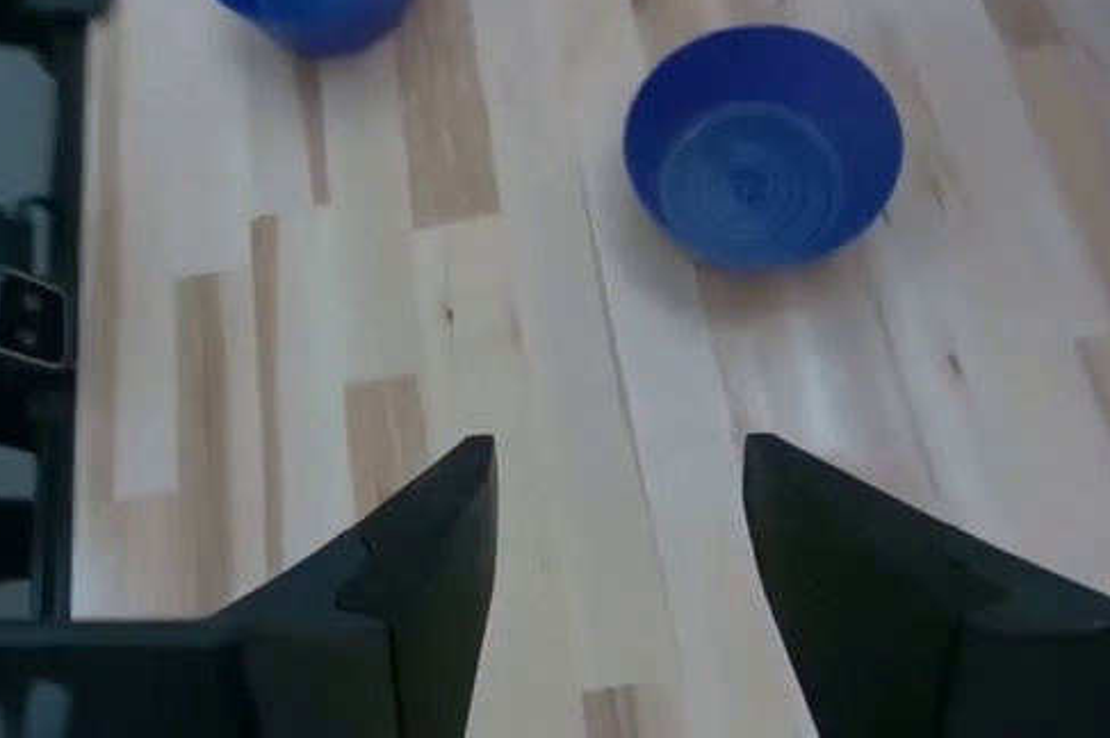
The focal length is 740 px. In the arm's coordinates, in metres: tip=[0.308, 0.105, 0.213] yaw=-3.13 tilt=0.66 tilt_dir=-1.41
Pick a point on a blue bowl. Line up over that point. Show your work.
Blue bowl: at (762, 137)
Spot straight below the gripper: (634, 524)
Gap right in the image ≈ 0.067 m
Gap up in the image ≈ 0.183 m
Image right, in the arm's axes = (cos(yaw), sin(yaw)) = (cos(-3.13), sin(-3.13)) = (-1.000, -0.012)
Image up, in the arm's axes = (-sin(yaw), cos(yaw)) = (0.012, -1.000)
Move = gap right × image right + gap up × image up = 0.067 × (-1.000, -0.012) + 0.183 × (0.012, -1.000) = (-0.065, -0.184) m
Goal = tip + move = (0.308, 0.105) + (-0.065, -0.184) = (0.243, -0.079) m
Distance to move = √((-0.065)² + (-0.184)²) = 0.195 m
Lined up already (within 0.02 m)? 0.195 ≥ 0.02, so no
